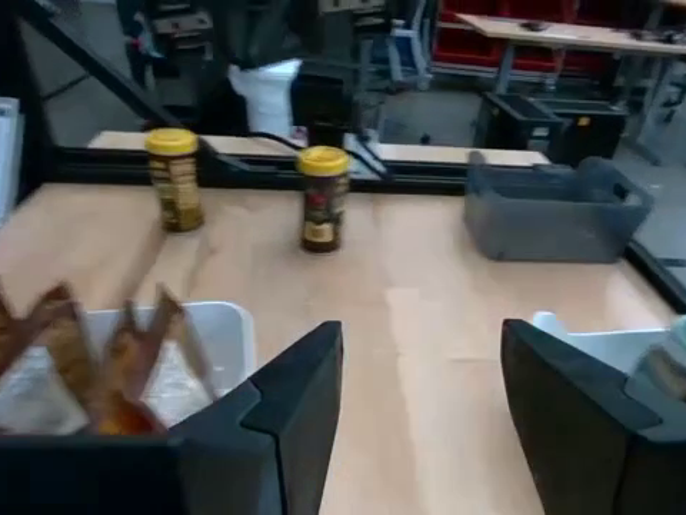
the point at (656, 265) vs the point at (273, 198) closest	The point at (656, 265)
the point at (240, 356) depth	31.8 cm
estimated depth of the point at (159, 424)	22.3 cm
